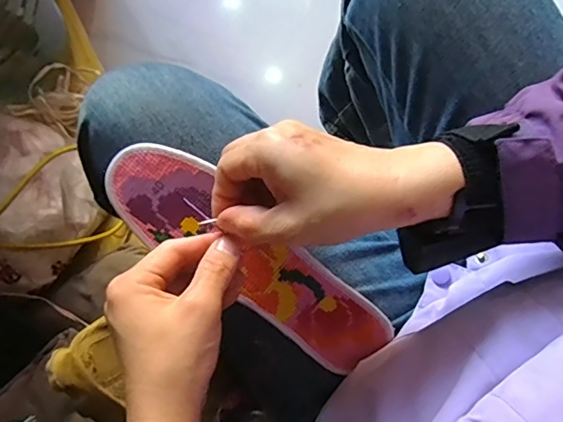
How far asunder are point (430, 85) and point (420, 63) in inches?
0.74

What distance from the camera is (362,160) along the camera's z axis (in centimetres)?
27.9

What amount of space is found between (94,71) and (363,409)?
69.4 cm

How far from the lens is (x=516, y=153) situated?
0.837 feet

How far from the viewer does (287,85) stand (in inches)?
36.85

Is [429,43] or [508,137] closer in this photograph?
[508,137]

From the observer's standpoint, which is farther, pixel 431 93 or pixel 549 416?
pixel 431 93

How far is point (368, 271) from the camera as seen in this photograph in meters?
0.404

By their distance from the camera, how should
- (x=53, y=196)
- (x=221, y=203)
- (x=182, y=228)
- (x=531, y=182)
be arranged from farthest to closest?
1. (x=53, y=196)
2. (x=182, y=228)
3. (x=221, y=203)
4. (x=531, y=182)

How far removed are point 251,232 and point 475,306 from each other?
148mm

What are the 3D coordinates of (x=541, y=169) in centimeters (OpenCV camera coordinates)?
(13.4, -2.2, 25.9)

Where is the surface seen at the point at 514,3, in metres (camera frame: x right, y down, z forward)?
(0.169, -0.150, 0.365)

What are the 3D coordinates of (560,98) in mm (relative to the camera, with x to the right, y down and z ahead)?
(155, -63, 279)

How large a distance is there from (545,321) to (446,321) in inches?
2.30

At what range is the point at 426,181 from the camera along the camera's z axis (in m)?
0.266

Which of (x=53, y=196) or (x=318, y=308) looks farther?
(x=53, y=196)

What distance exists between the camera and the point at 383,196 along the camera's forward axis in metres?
0.268

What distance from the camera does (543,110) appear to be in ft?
0.893

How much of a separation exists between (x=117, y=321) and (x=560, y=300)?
25.7 centimetres

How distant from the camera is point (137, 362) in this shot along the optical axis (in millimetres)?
274

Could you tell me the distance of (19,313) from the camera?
2.231ft

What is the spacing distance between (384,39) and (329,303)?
0.725ft

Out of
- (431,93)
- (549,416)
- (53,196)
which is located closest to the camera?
(549,416)
